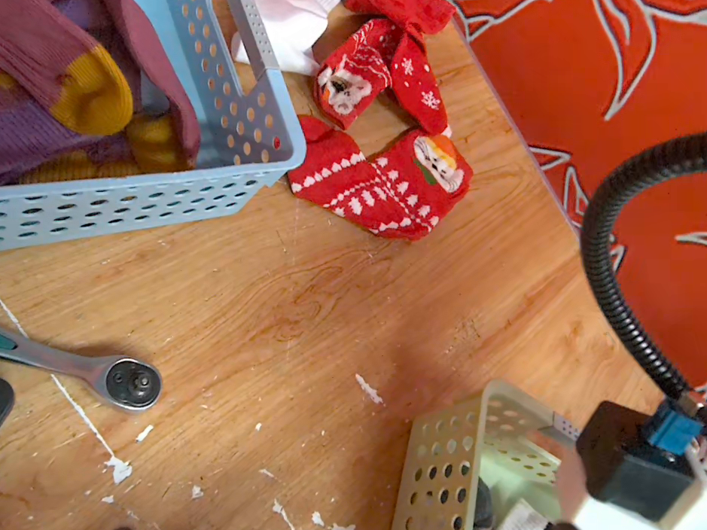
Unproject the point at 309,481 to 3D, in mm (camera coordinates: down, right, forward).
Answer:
(130, -28, 324)

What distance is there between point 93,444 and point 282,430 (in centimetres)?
11.1

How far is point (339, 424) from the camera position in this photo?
35.1 cm

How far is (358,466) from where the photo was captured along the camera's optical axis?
0.35m

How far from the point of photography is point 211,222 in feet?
1.15

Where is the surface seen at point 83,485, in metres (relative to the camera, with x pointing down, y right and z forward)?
(0.105, -0.138, 0.255)

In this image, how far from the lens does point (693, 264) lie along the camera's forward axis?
632mm

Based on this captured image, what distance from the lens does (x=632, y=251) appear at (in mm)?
673

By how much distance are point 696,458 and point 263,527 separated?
0.22m

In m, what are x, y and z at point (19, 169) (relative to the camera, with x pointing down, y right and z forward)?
(-0.048, -0.179, 0.266)

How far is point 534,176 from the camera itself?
618 mm

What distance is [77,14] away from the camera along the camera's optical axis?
0.31 meters

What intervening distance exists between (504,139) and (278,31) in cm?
31.1

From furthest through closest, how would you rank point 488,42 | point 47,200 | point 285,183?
1. point 488,42
2. point 285,183
3. point 47,200

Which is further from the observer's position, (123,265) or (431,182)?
(431,182)

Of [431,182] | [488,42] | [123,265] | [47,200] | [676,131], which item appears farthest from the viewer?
[488,42]

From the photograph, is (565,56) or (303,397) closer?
(303,397)

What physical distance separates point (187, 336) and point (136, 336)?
30 mm

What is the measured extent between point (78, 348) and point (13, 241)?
0.06 meters

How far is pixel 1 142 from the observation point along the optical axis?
263 mm

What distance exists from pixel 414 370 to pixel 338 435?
0.09m

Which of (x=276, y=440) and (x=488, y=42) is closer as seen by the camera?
(x=276, y=440)

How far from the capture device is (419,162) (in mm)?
474
